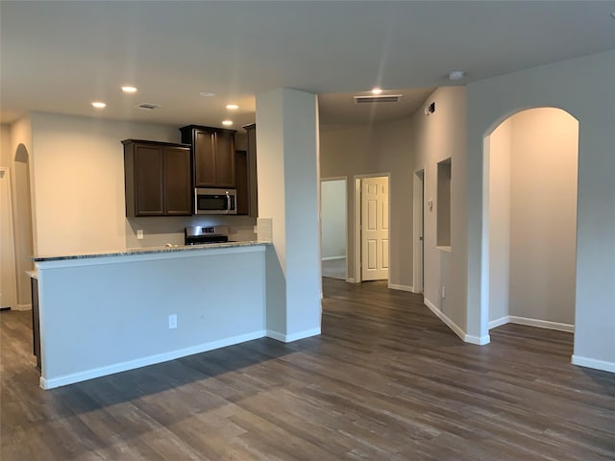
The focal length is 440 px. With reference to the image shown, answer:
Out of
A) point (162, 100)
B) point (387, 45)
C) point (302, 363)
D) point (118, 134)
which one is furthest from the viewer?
point (118, 134)

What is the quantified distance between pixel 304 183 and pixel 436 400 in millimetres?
2472

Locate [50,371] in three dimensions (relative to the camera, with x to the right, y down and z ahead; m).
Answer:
(-1.99, 1.09, 3.44)

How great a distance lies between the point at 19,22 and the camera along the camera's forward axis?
9.06 ft

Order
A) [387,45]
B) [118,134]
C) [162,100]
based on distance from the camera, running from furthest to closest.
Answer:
[118,134] → [162,100] → [387,45]

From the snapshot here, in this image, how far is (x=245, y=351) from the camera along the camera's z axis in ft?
14.1

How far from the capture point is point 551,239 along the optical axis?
4910 millimetres

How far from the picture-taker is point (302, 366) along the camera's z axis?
3.85m

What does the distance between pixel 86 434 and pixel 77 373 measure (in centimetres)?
99

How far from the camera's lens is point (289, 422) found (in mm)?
2828

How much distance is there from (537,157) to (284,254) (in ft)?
9.84

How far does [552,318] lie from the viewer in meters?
4.95

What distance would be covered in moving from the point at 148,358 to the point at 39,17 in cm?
275

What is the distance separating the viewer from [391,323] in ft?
17.4

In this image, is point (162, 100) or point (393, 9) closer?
point (393, 9)

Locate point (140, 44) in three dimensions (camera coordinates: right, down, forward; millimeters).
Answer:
(-1183, -1319, 3154)

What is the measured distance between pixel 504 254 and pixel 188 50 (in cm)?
401

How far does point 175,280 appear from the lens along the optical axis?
412cm

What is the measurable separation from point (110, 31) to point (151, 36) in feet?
0.84

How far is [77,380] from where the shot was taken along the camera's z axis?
11.6 feet

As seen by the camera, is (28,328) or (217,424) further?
(28,328)

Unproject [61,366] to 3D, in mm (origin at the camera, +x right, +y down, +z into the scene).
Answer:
(-1928, 1064, 3479)

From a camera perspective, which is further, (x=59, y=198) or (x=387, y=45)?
(x=59, y=198)
